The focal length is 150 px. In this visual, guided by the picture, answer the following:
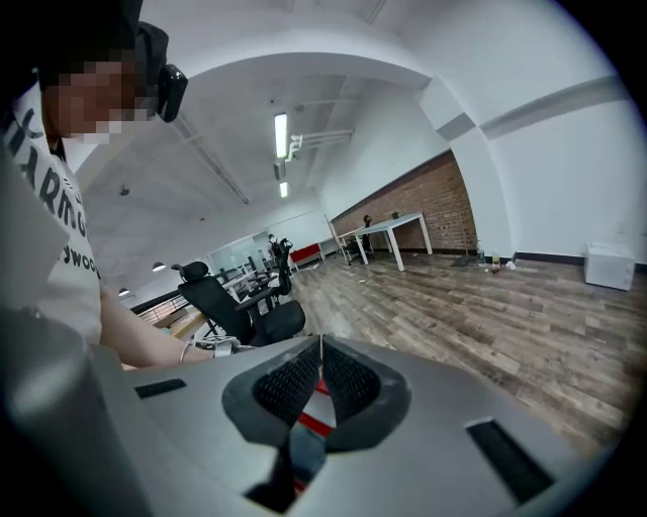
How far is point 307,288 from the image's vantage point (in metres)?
3.252

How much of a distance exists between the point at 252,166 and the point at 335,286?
3.764 m

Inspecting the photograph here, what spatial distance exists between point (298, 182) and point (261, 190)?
54.70 inches

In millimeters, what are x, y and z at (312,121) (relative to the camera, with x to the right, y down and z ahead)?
(-201, -2844, 2449)

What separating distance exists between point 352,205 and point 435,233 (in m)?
2.511

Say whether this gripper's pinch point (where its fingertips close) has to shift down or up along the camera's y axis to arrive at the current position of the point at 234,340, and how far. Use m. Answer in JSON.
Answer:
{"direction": "down", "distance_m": 0.103}

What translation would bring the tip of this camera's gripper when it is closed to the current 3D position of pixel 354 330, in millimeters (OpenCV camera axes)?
(304, 598, 1244)

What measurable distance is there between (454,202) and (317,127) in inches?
118.13

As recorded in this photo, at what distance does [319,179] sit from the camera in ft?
17.556

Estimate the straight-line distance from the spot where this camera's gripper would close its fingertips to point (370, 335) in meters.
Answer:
1.305

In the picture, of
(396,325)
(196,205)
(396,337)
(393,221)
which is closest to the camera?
(396,337)

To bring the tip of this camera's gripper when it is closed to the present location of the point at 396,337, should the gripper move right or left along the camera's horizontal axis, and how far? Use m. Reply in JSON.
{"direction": "right", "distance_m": 0.585}

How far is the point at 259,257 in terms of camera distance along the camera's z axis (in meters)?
5.638

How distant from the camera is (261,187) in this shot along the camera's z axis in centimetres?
479.4

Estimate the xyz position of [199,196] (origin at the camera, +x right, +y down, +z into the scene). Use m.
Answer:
(-3.783, -2.013, 3.733)

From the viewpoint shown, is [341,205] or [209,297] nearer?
[209,297]

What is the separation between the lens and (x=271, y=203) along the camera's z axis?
18.748 ft

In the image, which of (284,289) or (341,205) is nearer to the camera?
(284,289)

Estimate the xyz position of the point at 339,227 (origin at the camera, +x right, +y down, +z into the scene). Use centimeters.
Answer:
(65.7, -136.6, 601.2)

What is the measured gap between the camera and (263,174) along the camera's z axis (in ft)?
13.399

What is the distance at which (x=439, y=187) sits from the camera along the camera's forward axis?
5.693ft

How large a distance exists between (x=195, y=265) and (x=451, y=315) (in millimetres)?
2072

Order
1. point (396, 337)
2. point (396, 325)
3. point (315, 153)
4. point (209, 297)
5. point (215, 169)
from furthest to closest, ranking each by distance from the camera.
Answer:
point (315, 153) → point (215, 169) → point (396, 325) → point (396, 337) → point (209, 297)

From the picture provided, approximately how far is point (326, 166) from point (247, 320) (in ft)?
16.150

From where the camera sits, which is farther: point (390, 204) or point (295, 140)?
point (390, 204)

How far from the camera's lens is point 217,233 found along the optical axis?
516.4cm

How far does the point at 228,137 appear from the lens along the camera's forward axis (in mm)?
2213
